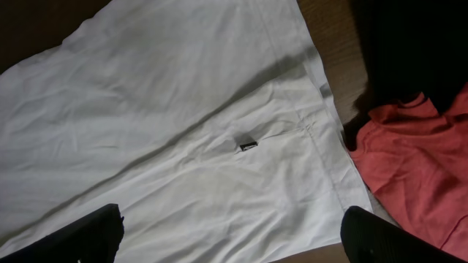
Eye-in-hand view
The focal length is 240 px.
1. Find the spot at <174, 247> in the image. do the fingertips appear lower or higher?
In the image, the fingertips appear higher than the spot at <174, 247>.
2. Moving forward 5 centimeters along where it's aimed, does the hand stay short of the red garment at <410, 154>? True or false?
True.
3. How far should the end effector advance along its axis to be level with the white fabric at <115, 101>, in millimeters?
Looks like 155 millimeters.
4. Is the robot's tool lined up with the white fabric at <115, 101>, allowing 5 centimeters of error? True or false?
False.
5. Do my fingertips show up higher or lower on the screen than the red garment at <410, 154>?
The fingertips are lower in the photo.
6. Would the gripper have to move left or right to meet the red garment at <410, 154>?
Confirmed: right.
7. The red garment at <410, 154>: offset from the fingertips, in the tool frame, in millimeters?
Shift 162 millimeters to the right, 37 millimeters down and 115 millimeters forward.
